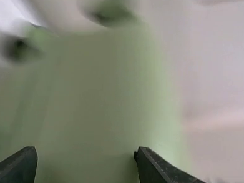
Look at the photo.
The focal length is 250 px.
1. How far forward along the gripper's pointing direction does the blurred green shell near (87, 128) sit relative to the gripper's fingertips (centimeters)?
2.5
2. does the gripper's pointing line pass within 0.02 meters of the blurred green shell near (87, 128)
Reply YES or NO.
YES
